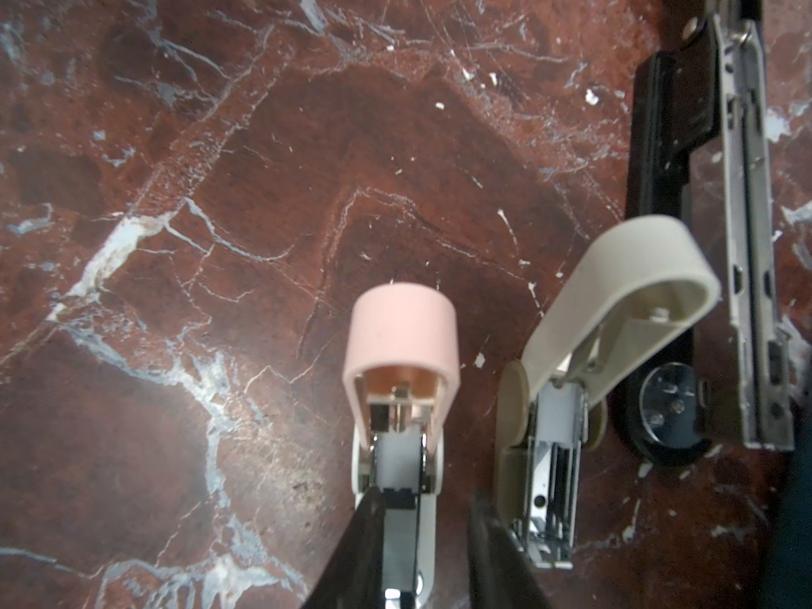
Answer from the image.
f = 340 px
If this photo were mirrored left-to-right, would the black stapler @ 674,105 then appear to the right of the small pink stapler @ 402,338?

no

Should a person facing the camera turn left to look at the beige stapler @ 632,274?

yes

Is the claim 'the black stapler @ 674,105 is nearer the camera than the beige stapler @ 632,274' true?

no

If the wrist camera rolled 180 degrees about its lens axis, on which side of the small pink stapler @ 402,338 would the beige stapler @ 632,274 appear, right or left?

left

